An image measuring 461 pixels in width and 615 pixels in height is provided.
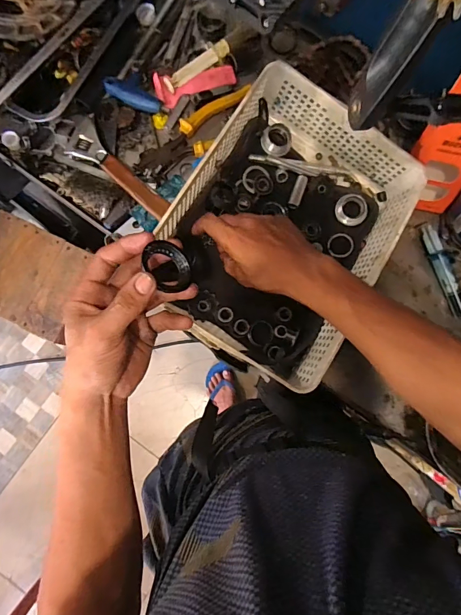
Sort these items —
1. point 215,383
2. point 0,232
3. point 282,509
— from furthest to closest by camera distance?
point 215,383, point 0,232, point 282,509

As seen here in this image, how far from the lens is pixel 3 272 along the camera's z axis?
1.01 m

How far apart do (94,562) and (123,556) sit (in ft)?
0.09

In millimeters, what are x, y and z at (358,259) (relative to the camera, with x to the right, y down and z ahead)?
(174, -66, 527)

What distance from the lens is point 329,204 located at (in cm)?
54.1

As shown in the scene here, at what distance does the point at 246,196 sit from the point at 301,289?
173 millimetres

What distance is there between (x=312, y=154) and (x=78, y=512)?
20.26 inches

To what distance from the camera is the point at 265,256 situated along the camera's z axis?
16.48 inches

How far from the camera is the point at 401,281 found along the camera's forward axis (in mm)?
548

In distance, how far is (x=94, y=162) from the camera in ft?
1.78

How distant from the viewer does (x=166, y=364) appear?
135.9 cm

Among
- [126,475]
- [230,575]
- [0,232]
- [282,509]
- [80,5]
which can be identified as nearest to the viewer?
[230,575]

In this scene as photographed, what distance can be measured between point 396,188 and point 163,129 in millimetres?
346

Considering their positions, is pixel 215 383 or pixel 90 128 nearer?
pixel 90 128

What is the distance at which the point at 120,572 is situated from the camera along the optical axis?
35.0cm

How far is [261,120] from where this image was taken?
1.687 feet

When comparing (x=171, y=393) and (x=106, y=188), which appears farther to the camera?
(x=171, y=393)

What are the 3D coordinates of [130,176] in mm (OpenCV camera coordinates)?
(-136, -178, 528)

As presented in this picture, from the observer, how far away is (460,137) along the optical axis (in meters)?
0.45

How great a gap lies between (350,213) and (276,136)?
148 mm

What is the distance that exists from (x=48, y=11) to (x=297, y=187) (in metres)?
0.38

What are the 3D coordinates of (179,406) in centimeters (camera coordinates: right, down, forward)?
(-17.9, 34.9, 136.9)

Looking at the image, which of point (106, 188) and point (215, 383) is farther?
point (215, 383)
